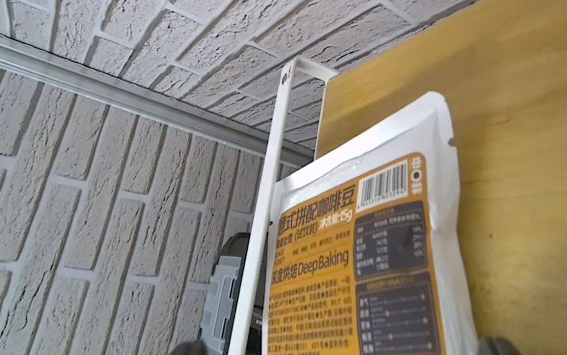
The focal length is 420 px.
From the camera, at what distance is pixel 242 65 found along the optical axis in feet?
1.773

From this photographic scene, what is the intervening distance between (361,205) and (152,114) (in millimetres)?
647

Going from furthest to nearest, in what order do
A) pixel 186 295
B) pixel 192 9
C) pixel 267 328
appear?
pixel 186 295 > pixel 192 9 > pixel 267 328

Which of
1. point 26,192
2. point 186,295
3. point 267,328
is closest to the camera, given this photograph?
point 267,328

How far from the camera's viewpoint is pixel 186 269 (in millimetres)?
760

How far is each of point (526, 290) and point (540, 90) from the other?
4.9cm

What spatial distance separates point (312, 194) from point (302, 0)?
0.255m

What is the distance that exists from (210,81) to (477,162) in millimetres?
544

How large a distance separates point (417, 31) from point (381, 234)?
29.1 centimetres

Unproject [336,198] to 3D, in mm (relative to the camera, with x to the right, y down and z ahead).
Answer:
(20, 7, 153)

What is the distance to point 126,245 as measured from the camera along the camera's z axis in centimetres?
72.0

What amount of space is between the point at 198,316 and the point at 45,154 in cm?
33.8

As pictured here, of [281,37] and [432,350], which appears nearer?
[432,350]

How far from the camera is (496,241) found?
0.107m

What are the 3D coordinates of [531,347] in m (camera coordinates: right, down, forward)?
(0.058, 0.037, 0.094)

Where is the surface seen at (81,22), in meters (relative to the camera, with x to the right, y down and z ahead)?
(-0.237, -0.176, 0.525)

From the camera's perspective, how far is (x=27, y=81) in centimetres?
66.8

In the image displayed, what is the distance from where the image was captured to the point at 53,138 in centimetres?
68.1

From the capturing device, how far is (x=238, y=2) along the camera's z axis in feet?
1.304

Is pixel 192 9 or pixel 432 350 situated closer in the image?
pixel 432 350

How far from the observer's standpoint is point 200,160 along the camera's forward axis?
0.782 metres

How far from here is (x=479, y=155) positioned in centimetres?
11.8

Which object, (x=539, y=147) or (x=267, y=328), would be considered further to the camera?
(x=267, y=328)
